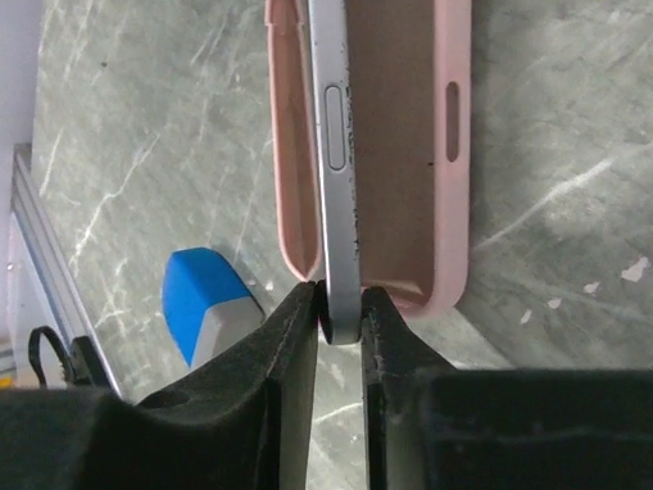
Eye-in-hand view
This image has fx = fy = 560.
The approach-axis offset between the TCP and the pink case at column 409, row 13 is 2 in.
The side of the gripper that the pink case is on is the right.
